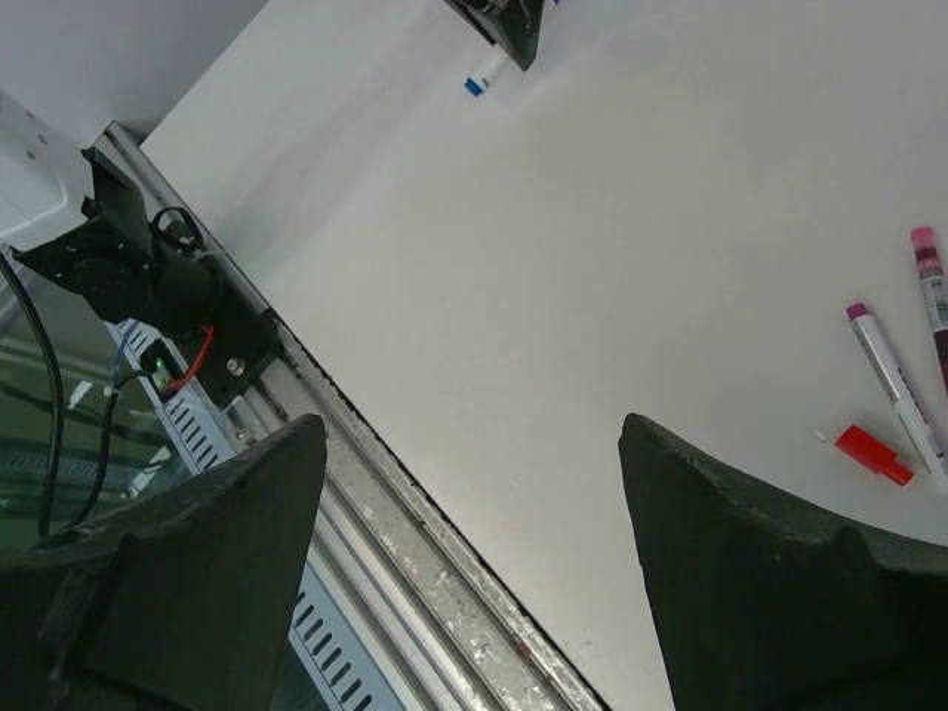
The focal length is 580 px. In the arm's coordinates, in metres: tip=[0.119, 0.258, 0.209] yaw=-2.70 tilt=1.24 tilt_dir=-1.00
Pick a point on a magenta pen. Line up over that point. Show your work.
Magenta pen: at (923, 237)
Where the gripper would land: (605, 490)
Offset right in the picture ~ 0.179 m
Offset up in the picture ~ 0.123 m
Picture right, in the arm's axes = (cos(yaw), sin(yaw)) = (cos(-2.70), sin(-2.70)) = (-0.904, -0.427)
Picture up, in the arm's axes = (-sin(yaw), cos(yaw)) = (0.427, -0.904)
Move = offset right * picture right + offset up * picture up = 0.179 * (-0.904, -0.427) + 0.123 * (0.427, -0.904) = (-0.109, -0.188) m
New position = tip + move = (0.119, 0.258) + (-0.109, -0.188) = (0.010, 0.070) m
Length of the move = sqrt((-0.109)**2 + (-0.188)**2) = 0.217 m
Lined up before moving (within 0.02 m)? 0.217 >= 0.02, so no
